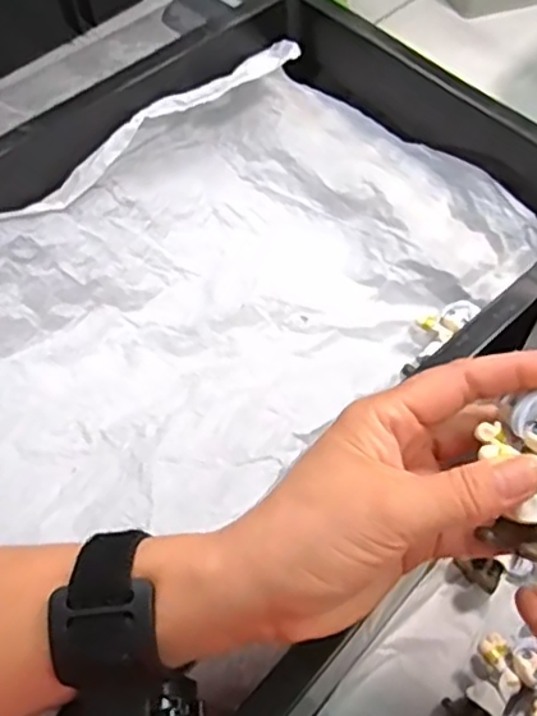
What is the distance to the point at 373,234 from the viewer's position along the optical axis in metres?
0.49

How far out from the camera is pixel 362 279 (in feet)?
1.57

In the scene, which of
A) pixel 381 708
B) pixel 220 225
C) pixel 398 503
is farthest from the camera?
pixel 220 225

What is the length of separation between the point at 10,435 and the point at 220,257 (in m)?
0.17

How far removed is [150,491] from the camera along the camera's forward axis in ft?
1.20

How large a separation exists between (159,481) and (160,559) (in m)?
0.13

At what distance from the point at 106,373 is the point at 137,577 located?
0.22 m

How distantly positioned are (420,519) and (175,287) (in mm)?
290

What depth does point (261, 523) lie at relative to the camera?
23.6 cm

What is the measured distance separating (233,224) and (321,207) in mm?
61

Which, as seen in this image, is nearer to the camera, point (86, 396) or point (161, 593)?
point (161, 593)

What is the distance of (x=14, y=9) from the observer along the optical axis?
0.57 m

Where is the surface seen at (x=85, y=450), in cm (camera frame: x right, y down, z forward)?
(-9.8, 5.0, 40.0)

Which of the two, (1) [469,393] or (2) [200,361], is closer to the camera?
(1) [469,393]

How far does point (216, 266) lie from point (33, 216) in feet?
0.37

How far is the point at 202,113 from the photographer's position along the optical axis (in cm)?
51.9

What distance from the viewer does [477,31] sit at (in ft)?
2.05

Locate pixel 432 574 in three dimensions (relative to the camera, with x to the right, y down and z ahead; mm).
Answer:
(87, 114, 376)

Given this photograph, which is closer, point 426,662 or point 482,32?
point 426,662

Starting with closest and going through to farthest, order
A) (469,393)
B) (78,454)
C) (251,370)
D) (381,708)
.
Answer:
(469,393)
(381,708)
(78,454)
(251,370)

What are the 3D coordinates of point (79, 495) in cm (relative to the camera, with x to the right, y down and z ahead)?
(-9.6, 7.1, 38.2)

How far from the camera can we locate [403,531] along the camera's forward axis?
0.23m

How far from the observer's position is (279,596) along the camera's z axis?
22.7 centimetres
